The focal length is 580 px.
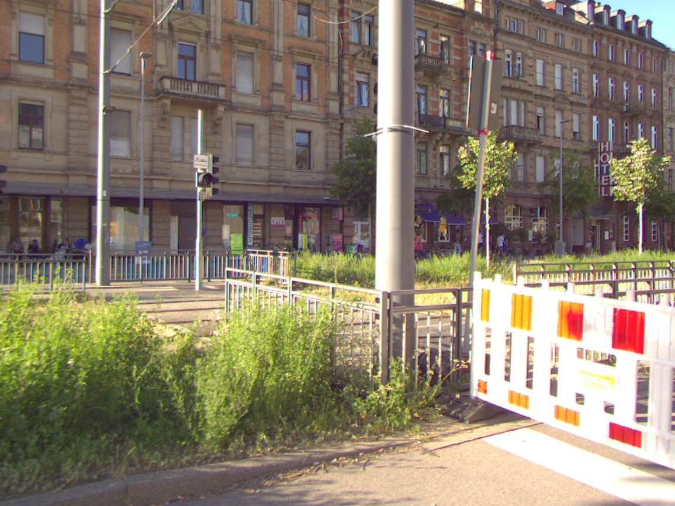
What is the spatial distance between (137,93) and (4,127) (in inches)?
255

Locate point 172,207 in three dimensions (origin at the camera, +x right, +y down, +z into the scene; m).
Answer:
(-8.87, -2.35, 30.27)

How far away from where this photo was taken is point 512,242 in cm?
4543

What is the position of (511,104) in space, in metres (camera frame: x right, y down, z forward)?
(13.39, -11.01, 45.27)

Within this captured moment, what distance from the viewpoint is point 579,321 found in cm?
408

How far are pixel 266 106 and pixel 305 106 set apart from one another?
280cm

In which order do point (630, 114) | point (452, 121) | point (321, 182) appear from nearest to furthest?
point (321, 182) → point (452, 121) → point (630, 114)

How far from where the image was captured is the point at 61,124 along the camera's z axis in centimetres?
2652

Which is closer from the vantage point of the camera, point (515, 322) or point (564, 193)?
point (515, 322)

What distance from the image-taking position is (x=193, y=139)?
3065 centimetres

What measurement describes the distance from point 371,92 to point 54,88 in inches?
1024

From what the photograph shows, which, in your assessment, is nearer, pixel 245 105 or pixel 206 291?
pixel 206 291

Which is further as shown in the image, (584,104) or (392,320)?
(584,104)

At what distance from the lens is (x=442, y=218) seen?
4240 cm

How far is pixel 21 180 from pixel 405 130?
1011 inches

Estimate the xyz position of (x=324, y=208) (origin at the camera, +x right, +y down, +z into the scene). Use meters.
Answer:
(-0.85, -2.66, 35.38)

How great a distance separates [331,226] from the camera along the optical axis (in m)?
35.7

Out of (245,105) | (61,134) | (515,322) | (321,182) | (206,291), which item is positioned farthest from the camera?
(321,182)

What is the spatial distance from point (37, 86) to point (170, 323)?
22318 millimetres

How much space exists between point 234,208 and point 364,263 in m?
16.1

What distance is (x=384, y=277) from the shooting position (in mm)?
5129

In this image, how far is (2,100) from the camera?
24992 millimetres

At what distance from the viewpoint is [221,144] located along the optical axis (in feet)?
103
